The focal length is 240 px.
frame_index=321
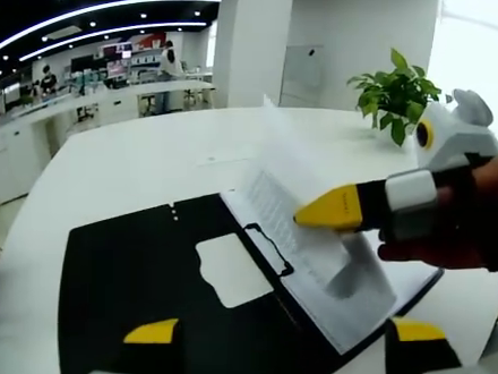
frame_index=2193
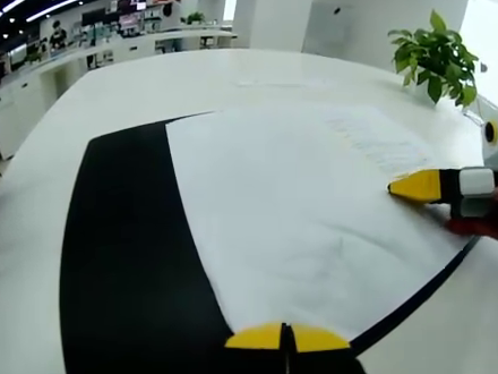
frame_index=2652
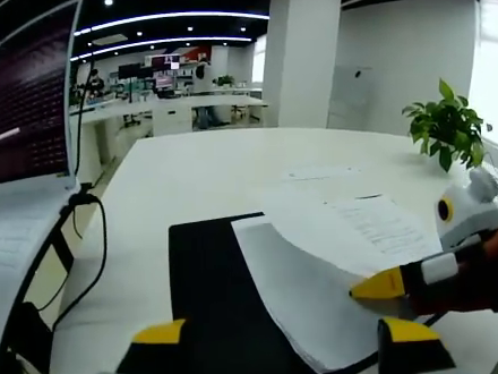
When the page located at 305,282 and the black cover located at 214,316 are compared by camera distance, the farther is the page.
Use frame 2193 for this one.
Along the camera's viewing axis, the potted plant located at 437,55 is fifty-five centimetres out.
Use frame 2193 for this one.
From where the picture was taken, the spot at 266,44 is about two hundred fifty-five centimetres away.
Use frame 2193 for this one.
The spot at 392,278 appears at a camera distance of thirteen centimetres.
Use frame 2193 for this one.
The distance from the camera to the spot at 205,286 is thirteen centimetres.
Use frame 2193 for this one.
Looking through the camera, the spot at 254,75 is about fifty-two centimetres away.
